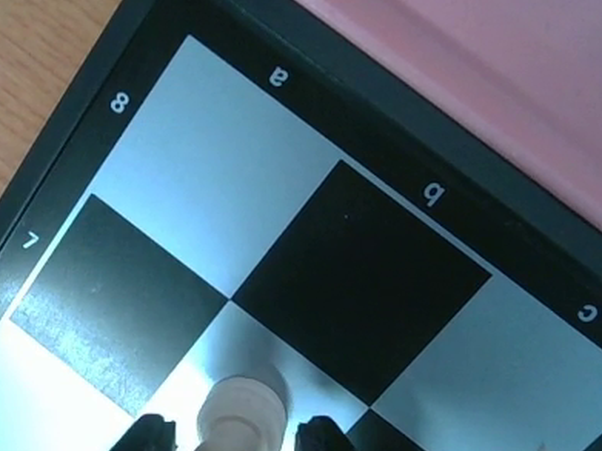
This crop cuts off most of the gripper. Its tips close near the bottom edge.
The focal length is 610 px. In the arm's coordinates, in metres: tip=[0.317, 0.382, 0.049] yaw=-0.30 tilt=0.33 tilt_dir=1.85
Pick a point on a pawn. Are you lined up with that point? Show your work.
Pawn: at (240, 417)
Where the gripper would land: (240, 449)
Error right in the picture ~ -0.001 m
Error up in the picture ~ 0.003 m
Picture right, in the arm's axes = (cos(yaw), sin(yaw)) = (cos(-0.30), sin(-0.30)) = (0.955, -0.296)
Picture up, in the arm's axes = (-sin(yaw), cos(yaw)) = (0.296, 0.955)
Move = error right * picture right + error up * picture up = -0.001 * (0.955, -0.296) + 0.003 * (0.296, 0.955) = (0.000, 0.003) m
New position = tip + move = (0.317, 0.382) + (0.000, 0.003) = (0.317, 0.385) m
Length of the move = sqrt(0.000**2 + 0.003**2) = 0.003 m
Lined up (within 0.02 m)? 0.003 < 0.02, so yes
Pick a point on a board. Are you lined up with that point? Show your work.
Board: at (234, 202)
Where the gripper would land: (240, 449)
Error right in the picture ~ -0.004 m
Error up in the picture ~ 0.037 m
Picture right, in the arm's axes = (cos(yaw), sin(yaw)) = (cos(-0.30), sin(-0.30)) = (0.955, -0.296)
Picture up, in the arm's axes = (-sin(yaw), cos(yaw)) = (0.296, 0.955)
Move = error right * picture right + error up * picture up = -0.004 * (0.955, -0.296) + 0.037 * (0.296, 0.955) = (0.007, 0.037) m
New position = tip + move = (0.317, 0.382) + (0.007, 0.037) = (0.324, 0.419) m
Length of the move = sqrt(0.007**2 + 0.037**2) = 0.038 m
Lined up (within 0.02 m)? 0.038 >= 0.02, so no
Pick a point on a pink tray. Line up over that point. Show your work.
Pink tray: at (548, 2)
Where the gripper would land: (240, 449)
Error right in the picture ~ 0.048 m
Error up in the picture ~ 0.071 m
Picture right, in the arm's axes = (cos(yaw), sin(yaw)) = (cos(-0.30), sin(-0.30)) = (0.955, -0.296)
Picture up, in the arm's axes = (-sin(yaw), cos(yaw)) = (0.296, 0.955)
Move = error right * picture right + error up * picture up = 0.048 * (0.955, -0.296) + 0.071 * (0.296, 0.955) = (0.067, 0.054) m
New position = tip + move = (0.317, 0.382) + (0.067, 0.054) = (0.384, 0.436) m
Length of the move = sqrt(0.067**2 + 0.054**2) = 0.086 m
Lined up to begin with (within 0.02 m)? 0.086 >= 0.02, so no
